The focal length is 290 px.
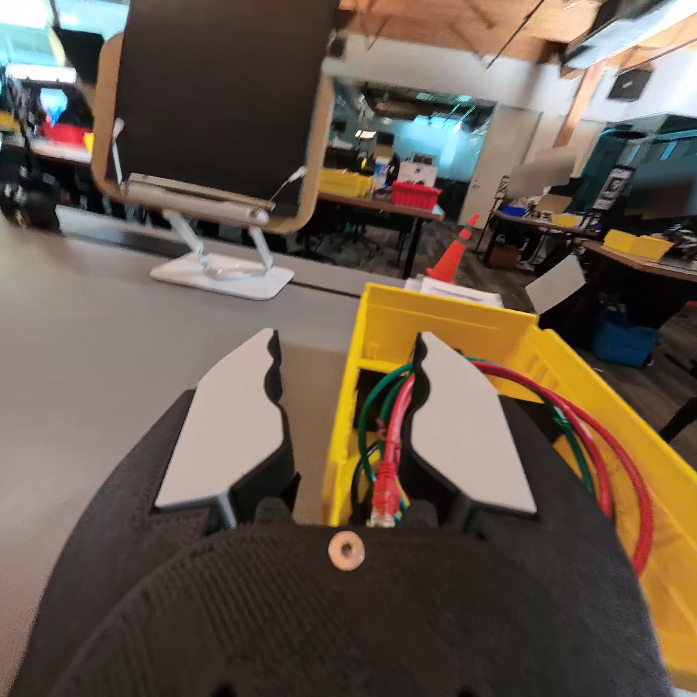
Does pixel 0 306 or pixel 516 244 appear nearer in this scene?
pixel 0 306

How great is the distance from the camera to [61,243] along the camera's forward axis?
575 millimetres

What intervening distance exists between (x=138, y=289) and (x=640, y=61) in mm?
8032

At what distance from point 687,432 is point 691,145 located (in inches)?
245.75

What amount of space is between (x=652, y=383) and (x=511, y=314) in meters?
2.498

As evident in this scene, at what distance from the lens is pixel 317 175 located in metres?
0.420

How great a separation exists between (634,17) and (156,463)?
5382 millimetres

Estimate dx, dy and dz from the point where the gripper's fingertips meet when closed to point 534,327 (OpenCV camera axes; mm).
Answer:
(221, -17, 201)

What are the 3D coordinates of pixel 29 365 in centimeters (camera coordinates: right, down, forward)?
(-32.3, 1.7, 29.7)

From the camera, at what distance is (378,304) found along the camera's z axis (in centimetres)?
36.2

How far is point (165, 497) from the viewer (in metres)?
0.062

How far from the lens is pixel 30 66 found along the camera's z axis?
4.997ft

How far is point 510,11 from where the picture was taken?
14.544 ft

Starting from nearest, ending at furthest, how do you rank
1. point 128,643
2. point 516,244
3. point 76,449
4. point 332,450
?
1. point 128,643
2. point 332,450
3. point 76,449
4. point 516,244

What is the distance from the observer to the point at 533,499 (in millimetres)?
63

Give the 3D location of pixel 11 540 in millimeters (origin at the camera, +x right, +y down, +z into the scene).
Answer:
(-204, 116, 177)

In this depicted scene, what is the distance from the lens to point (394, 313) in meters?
0.366

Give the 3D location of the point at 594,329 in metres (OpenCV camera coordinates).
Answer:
(1.862, -0.145, 2.218)

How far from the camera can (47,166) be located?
1837 millimetres

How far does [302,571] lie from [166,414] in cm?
5.8

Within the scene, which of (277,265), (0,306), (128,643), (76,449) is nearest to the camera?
(128,643)

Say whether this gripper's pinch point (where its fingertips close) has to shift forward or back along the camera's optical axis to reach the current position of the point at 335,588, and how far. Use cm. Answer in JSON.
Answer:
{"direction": "back", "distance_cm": 10.0}

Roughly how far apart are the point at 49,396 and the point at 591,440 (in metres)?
0.456

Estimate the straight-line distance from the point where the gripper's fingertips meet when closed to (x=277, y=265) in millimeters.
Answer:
570

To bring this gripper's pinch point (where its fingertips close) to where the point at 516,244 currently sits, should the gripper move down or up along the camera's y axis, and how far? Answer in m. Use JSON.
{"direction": "up", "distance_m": 1.440}

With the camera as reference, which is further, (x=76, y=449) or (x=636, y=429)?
(x=76, y=449)

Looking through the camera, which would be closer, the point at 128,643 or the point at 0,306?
the point at 128,643
